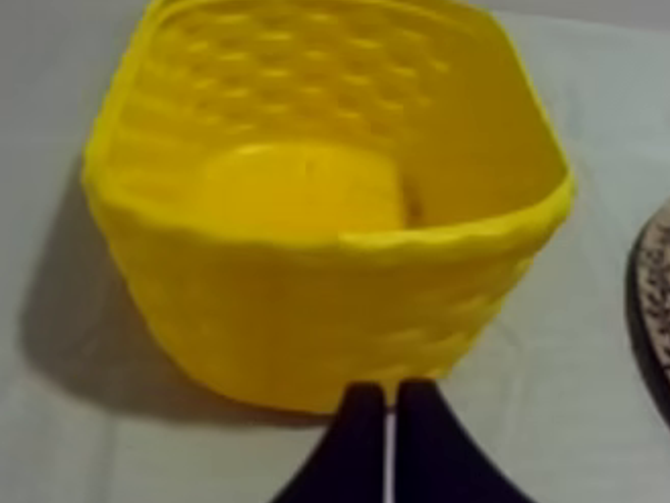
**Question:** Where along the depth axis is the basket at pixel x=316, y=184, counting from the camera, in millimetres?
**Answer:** About 468 millimetres

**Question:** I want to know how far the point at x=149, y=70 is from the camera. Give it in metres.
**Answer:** About 0.390 metres

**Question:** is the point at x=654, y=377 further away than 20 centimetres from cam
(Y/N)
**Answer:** Y

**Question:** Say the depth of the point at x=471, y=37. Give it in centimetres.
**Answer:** About 42.7 centimetres

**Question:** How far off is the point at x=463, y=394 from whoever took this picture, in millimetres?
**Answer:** About 360 millimetres

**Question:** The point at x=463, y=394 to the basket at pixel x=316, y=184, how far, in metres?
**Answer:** About 0.167 metres

